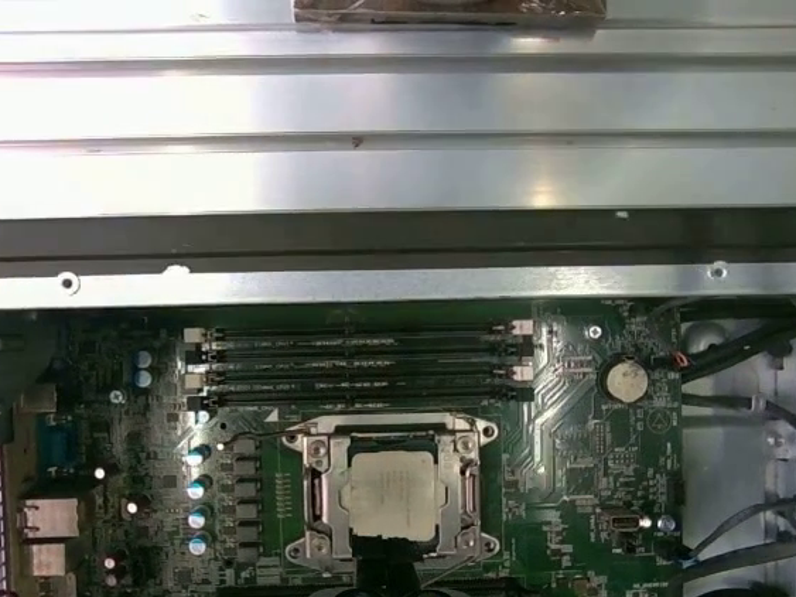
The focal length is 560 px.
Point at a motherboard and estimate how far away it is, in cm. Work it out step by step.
Location: (231, 453)
Edge pixels: (28, 495), (680, 475)
Size in the image = √((680 - 28)² + (495 - 475)²) = 652 px
Physical size ≈ 30.7 cm
Distance from the camera = focal length · physical size / size in the image = 560 · 30.7 / 652 = 26.4 cm
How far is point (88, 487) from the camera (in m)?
0.255
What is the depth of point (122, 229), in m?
0.117
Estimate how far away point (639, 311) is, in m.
0.273
